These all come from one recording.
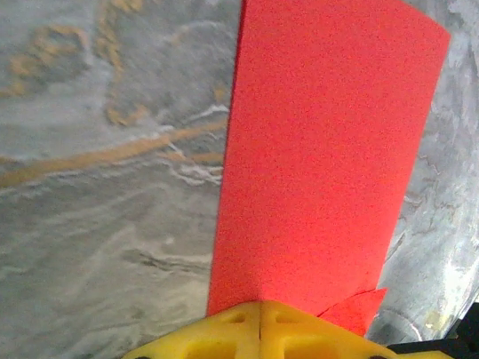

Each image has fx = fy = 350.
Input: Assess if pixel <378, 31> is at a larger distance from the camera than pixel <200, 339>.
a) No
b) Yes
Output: b
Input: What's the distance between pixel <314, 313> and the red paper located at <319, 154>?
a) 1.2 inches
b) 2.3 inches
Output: b
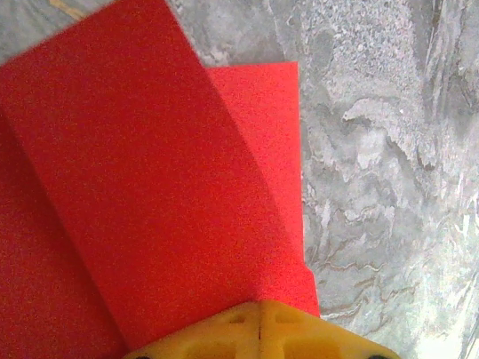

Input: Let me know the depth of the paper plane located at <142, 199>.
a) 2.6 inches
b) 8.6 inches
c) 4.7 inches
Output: a
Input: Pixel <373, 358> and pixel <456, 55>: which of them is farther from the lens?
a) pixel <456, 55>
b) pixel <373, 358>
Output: a
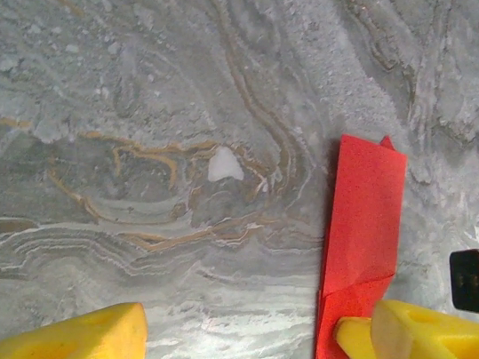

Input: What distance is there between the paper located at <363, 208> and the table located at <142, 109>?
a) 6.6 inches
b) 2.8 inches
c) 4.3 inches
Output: a
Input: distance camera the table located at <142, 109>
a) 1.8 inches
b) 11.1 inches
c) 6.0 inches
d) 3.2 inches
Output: c
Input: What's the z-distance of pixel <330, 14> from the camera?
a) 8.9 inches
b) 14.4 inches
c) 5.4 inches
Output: a
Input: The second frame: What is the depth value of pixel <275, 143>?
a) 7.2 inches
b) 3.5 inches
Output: b
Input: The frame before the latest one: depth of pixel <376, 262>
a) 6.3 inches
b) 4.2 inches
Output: a
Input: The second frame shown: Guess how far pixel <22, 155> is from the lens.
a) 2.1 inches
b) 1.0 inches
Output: a
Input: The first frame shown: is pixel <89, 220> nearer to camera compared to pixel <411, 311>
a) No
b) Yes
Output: b
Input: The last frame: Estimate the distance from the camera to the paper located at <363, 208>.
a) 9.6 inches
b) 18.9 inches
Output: a
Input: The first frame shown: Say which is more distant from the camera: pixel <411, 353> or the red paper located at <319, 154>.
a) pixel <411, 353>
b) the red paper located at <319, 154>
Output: a
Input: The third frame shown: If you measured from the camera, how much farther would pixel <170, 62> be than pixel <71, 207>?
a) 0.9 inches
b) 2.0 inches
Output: a
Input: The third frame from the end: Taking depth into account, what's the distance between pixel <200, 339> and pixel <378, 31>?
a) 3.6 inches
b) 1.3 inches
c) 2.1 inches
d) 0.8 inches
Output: a
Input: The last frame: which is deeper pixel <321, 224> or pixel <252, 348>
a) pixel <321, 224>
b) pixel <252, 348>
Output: a
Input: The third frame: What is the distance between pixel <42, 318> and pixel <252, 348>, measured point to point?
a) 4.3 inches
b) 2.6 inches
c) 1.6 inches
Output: a
